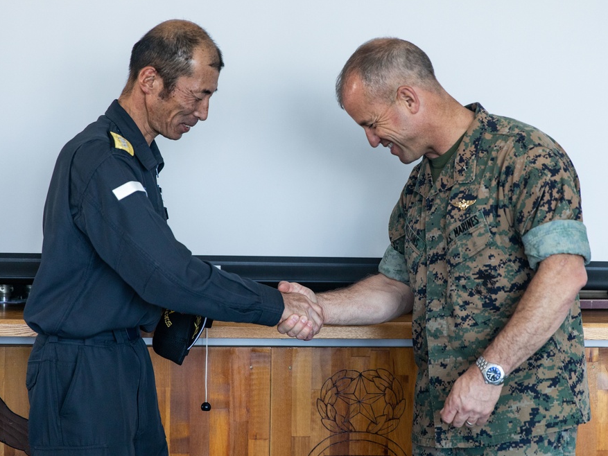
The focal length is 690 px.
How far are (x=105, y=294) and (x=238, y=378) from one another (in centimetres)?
62

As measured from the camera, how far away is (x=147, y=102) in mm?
1840

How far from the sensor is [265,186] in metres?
2.47

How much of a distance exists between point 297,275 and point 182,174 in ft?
1.80

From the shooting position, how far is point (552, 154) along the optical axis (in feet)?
5.14

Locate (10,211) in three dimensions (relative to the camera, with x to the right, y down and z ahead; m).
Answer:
(-1.05, -0.06, 2.47)

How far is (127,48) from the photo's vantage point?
7.96 ft

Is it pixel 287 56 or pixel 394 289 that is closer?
pixel 394 289

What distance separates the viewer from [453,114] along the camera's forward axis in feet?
5.72

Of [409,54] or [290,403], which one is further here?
[290,403]

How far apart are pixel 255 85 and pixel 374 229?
0.67m

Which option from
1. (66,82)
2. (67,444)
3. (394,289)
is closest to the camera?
(67,444)

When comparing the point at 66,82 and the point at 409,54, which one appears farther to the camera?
the point at 66,82

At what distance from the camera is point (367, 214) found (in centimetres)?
249

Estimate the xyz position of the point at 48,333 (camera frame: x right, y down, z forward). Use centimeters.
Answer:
(-62, 26, 169)

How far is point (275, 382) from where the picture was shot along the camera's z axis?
7.07 ft

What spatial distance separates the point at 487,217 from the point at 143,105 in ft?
3.09

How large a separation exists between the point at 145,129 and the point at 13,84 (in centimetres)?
84

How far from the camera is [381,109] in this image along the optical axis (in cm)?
175

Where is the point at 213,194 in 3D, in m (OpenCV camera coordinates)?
(-0.33, -0.12, 2.47)

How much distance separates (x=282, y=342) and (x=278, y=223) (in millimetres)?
501

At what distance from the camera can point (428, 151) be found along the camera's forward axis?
5.94 ft

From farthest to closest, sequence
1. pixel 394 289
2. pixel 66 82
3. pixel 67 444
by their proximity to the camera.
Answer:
1. pixel 66 82
2. pixel 394 289
3. pixel 67 444
